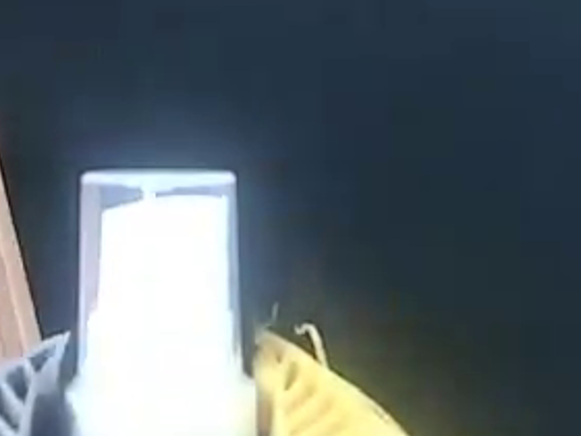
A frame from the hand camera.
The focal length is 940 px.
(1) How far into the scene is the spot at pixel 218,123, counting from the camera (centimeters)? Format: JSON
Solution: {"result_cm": 41.9}
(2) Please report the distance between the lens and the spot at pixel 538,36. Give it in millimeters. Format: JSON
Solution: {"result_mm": 484}
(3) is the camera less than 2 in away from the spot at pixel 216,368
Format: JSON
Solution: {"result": false}
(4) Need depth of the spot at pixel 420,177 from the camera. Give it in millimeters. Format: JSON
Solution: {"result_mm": 431}
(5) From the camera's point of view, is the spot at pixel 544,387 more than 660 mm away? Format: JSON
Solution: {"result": false}
